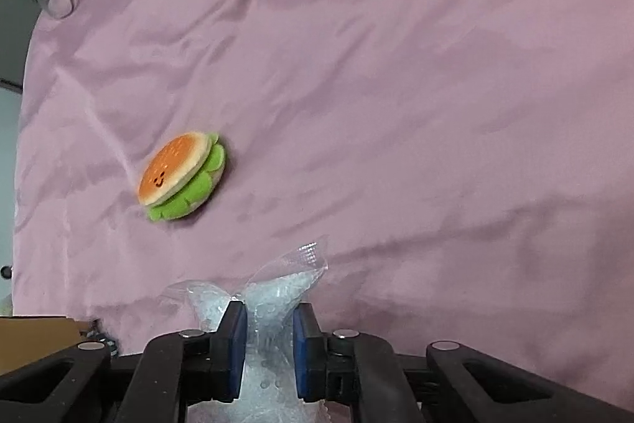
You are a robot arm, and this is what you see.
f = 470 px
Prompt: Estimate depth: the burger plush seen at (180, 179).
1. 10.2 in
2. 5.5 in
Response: 1

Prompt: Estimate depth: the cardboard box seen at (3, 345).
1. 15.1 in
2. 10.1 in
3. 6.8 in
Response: 2

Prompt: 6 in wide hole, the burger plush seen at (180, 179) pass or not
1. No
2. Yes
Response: 2

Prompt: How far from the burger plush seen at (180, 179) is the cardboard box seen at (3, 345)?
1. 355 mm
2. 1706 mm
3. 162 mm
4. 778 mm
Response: 3

